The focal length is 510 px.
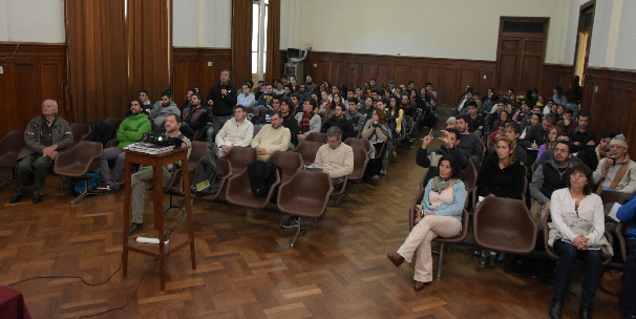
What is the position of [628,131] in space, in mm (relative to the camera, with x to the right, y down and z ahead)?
(4195, -376, 6965)

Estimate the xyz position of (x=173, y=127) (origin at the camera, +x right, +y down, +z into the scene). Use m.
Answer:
(-1.65, -0.37, 5.90)

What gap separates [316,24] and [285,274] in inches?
579

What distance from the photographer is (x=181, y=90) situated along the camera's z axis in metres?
11.1

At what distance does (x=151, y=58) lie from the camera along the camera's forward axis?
1005 cm

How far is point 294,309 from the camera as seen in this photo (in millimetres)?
3990

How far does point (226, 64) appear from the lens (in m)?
12.6

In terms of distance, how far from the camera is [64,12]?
808 cm

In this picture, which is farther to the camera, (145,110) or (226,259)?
(145,110)

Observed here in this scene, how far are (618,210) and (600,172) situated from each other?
51.0 inches

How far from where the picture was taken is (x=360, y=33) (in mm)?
17719

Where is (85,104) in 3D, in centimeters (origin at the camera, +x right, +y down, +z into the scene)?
(-389, -92, 861)

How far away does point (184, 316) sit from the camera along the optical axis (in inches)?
150

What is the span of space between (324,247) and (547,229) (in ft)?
6.83

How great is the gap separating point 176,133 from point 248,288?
243 cm

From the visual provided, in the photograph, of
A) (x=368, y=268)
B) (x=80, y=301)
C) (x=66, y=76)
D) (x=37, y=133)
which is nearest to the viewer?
(x=80, y=301)

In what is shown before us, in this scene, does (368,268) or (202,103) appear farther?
(202,103)

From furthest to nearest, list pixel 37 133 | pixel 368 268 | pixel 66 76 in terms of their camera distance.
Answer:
pixel 66 76, pixel 37 133, pixel 368 268

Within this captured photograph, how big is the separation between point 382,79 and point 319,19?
3.05 m

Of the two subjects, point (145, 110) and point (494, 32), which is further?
point (494, 32)

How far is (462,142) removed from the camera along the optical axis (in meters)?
6.63

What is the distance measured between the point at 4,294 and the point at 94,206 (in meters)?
3.57

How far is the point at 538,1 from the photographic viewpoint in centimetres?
1554
